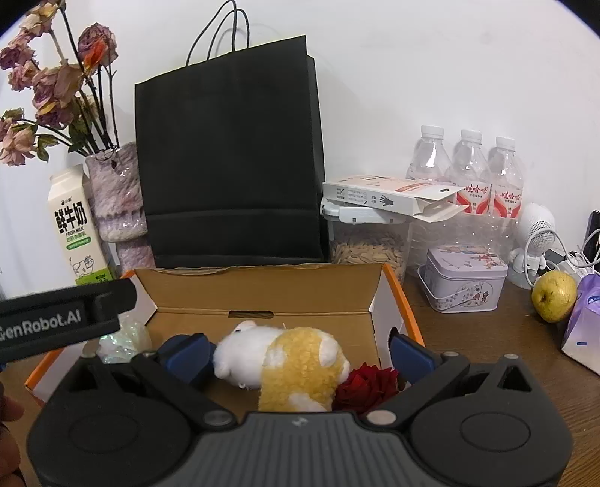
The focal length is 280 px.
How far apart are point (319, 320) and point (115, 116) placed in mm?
533

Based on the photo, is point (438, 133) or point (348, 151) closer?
point (438, 133)

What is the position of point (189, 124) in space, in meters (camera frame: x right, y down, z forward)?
(-0.137, -0.180, 0.289)

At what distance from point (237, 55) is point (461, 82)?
0.31 m

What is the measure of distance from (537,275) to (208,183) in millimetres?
528

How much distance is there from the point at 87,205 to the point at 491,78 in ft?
2.18

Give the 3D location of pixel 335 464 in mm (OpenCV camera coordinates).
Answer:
(6, 36, 42)

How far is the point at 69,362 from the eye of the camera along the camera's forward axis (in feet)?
0.64

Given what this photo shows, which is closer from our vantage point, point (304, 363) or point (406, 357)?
point (406, 357)

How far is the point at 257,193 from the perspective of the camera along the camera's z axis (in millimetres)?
316

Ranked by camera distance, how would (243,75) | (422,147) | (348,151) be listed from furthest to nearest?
(348,151)
(422,147)
(243,75)

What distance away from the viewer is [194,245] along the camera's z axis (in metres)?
0.36

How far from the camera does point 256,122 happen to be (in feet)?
0.90

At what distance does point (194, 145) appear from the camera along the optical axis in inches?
11.87

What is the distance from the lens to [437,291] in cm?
31.7

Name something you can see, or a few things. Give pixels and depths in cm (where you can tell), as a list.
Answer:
- tin (463, 277): 29.5 cm
- yellow fruit (553, 295)
- purple pack (585, 321)
- black paper bag (233, 157): 30.1 cm
- seed jar (368, 244): 34.3 cm
- open cardboard box (262, 290): 33.0 cm

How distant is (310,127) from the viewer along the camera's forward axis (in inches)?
10.35

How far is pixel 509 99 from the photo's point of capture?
0.28 meters
